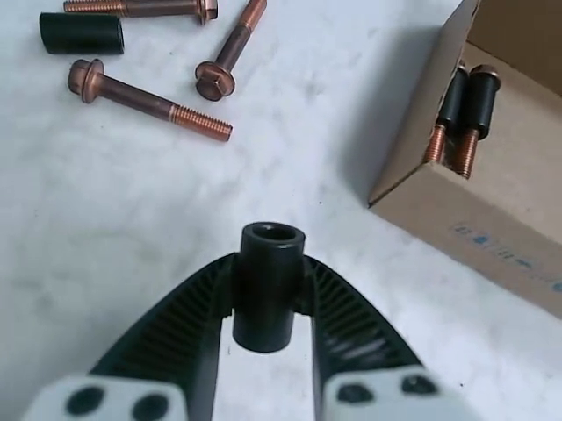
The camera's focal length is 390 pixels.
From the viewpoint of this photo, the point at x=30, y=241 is 16 centimetres away.
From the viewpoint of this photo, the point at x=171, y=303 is 10 centimetres away.
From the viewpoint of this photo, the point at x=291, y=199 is 19 centimetres away.
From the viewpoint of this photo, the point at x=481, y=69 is 21 centimetres away.
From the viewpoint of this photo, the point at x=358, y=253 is 18 centimetres away.
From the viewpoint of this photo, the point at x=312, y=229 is 18 centimetres away.
